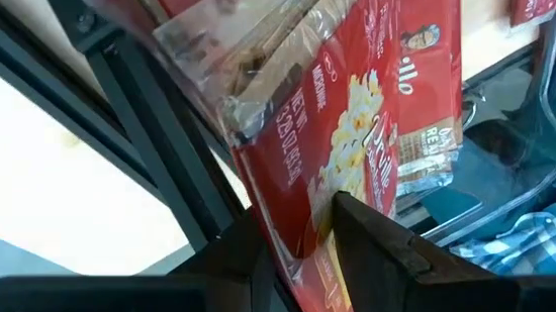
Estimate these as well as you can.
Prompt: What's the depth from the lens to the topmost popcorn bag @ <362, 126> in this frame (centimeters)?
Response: 12.3

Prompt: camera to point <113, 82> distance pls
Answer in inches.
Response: 4.9

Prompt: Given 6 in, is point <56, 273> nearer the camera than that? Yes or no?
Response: No

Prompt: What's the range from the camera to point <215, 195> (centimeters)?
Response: 12.7

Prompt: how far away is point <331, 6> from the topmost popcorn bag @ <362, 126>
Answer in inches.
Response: 1.8

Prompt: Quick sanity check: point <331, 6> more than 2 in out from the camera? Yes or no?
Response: Yes

